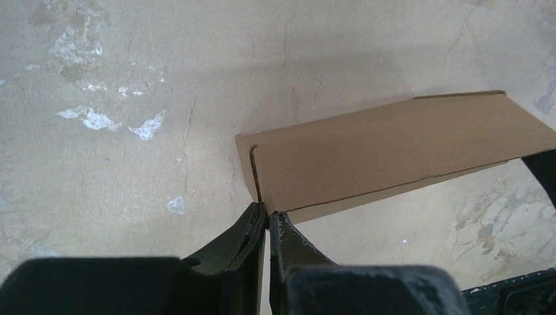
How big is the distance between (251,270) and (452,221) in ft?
1.094

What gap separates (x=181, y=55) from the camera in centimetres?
21.4

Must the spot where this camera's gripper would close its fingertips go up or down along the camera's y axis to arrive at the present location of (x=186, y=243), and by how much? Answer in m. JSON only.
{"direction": "down", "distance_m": 0.051}

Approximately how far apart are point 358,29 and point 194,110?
0.157 m

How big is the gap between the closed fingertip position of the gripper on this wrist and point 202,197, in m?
0.119

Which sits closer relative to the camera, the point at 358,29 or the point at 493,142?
the point at 493,142

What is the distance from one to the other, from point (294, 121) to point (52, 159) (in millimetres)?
193

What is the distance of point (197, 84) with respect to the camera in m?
0.223

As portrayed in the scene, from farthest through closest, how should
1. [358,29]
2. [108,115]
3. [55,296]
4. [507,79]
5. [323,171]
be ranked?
[507,79]
[358,29]
[108,115]
[323,171]
[55,296]

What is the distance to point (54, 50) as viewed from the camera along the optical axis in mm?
193

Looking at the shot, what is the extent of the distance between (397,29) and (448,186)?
7.25 inches

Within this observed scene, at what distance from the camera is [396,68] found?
0.264 metres

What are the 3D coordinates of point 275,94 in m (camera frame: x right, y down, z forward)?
(-0.006, -0.056, 0.241)

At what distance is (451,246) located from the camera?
348mm

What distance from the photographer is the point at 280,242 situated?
3.50 inches

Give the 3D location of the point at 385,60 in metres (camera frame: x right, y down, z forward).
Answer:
(0.095, -0.092, 0.258)

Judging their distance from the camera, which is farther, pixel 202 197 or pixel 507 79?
pixel 507 79

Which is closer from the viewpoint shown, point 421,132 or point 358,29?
point 421,132

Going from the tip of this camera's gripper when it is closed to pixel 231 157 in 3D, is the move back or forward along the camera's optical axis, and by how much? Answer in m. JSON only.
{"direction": "forward", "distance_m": 0.098}

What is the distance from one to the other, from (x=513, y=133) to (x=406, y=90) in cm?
11.8

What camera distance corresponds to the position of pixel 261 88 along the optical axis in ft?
0.777

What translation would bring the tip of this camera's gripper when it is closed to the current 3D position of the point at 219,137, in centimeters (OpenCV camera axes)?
(-4.5, -4.4, 9.0)

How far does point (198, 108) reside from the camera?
0.748ft

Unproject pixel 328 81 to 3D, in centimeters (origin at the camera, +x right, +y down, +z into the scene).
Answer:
(4.1, -7.0, 25.0)

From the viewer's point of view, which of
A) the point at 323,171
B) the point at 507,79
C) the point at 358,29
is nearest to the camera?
the point at 323,171

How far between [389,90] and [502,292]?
353mm

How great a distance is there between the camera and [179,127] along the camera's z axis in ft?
0.748
